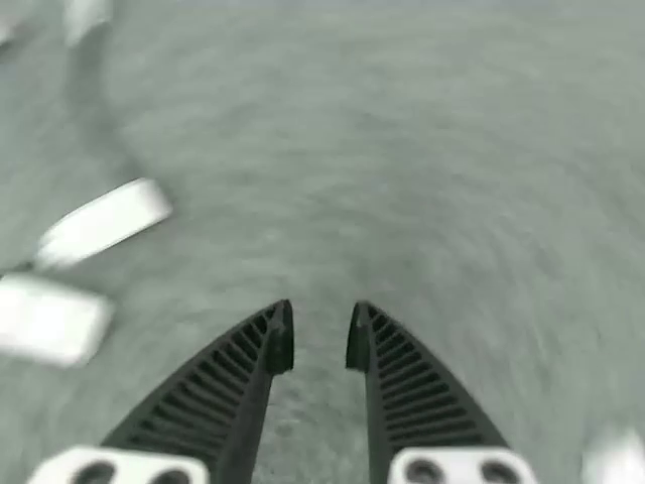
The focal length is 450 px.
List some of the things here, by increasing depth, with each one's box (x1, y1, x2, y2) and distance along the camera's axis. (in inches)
white plastic object: [0, 272, 114, 367]; 8.9 in
white plastic object: [34, 178, 171, 267]; 9.9 in

